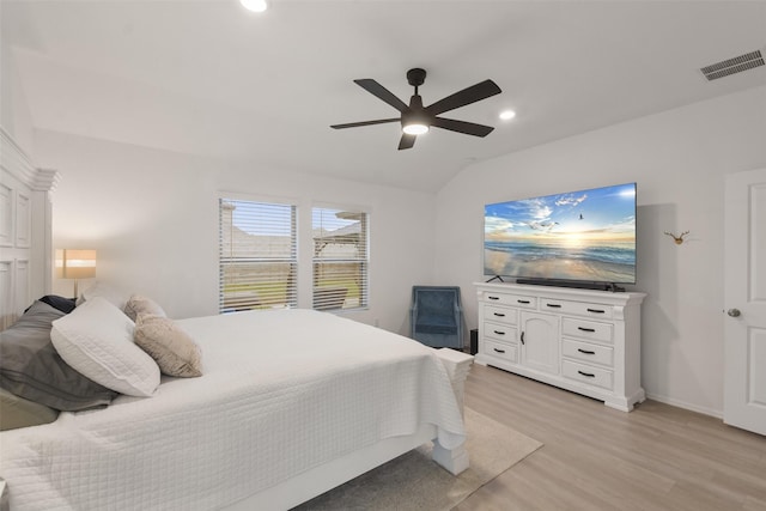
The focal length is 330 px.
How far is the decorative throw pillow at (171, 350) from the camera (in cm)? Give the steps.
Edges: (139, 315), (195, 377)
Actual size ≈ 39.2 cm
Size in pixels = sqrt((195 - 139)^2 + (377 - 315)^2) = 84 px
Depth = focal length * actual size / size in pixels = 330 * 39.2 / 84 = 154.0 cm
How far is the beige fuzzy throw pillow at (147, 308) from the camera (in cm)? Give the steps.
Edges: (123, 310), (160, 306)
Actual size ≈ 27.6 cm
Size in pixels = sqrt((160 - 123)^2 + (310 - 306)^2) = 37 px
Depth = focal length * actual size / size in pixels = 330 * 27.6 / 37 = 246.2 cm
